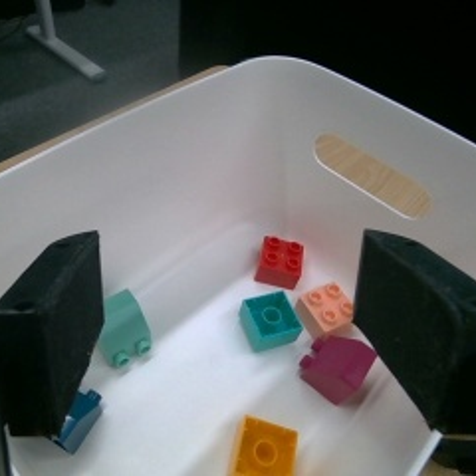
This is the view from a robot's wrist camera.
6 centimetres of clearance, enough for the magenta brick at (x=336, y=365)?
Yep
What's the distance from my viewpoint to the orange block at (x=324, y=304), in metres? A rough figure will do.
0.30
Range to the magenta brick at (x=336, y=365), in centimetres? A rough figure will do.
26
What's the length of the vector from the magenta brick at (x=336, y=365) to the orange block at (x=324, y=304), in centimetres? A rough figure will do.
5
